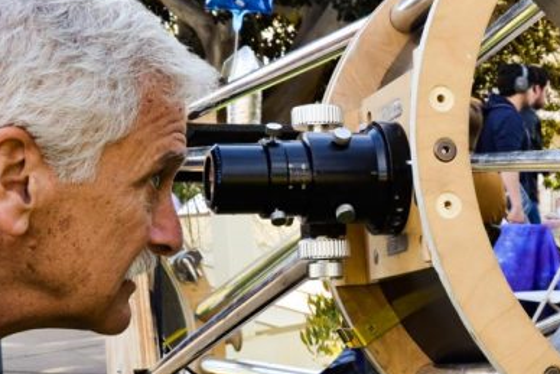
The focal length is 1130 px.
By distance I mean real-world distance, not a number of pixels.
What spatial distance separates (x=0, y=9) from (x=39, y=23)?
0.13 feet

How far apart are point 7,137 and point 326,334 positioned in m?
1.70

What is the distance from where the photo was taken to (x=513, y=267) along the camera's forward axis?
4.82 meters

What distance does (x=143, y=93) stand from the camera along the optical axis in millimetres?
1108

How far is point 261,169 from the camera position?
3.76ft

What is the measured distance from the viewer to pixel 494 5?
0.95 meters

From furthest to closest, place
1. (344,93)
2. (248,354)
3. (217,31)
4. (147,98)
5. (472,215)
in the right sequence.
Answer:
(217,31)
(248,354)
(344,93)
(147,98)
(472,215)

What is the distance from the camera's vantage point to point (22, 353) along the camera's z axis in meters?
8.63

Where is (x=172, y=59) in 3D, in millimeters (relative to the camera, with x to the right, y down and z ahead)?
(-108, -127, 1155)

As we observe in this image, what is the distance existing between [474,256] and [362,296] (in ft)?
1.21

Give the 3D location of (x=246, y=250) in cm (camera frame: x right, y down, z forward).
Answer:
(-9, 17, 303)

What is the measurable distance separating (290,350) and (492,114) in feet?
4.55

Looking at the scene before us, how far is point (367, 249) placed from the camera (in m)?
1.20

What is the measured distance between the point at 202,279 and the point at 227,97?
111 cm

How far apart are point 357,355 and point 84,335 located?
7.69 meters

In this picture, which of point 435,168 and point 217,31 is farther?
point 217,31

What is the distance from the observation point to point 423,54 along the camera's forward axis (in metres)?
0.93

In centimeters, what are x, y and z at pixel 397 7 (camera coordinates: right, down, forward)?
(13, -20, 126)

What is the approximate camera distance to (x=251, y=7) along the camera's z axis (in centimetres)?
795

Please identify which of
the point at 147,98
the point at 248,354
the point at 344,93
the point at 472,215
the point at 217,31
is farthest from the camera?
the point at 217,31

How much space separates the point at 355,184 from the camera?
43.2 inches

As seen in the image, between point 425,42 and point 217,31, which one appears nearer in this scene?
point 425,42

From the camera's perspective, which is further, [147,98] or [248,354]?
[248,354]
